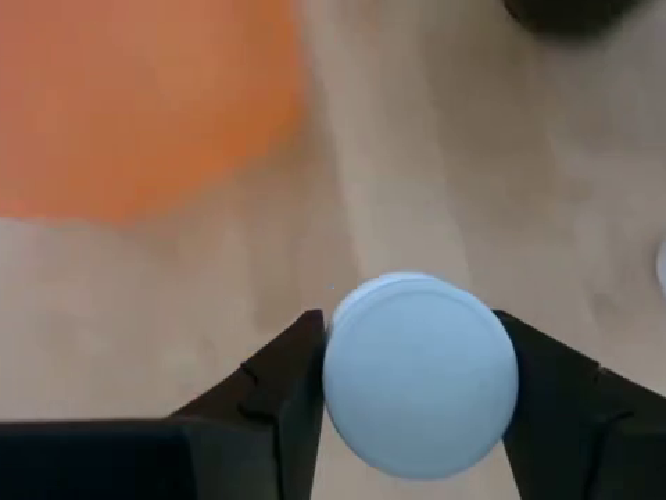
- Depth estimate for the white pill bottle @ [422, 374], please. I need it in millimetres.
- 79 mm, roughly.
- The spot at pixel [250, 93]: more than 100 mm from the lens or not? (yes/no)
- yes
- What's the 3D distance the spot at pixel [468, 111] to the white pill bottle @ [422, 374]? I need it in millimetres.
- roughly 152 mm
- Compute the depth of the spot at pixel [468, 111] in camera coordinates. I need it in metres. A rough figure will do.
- Depth: 0.20 m.
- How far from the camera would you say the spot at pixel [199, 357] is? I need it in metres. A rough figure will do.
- It's 0.19 m away.
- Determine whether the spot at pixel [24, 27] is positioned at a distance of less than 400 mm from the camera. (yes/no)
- yes
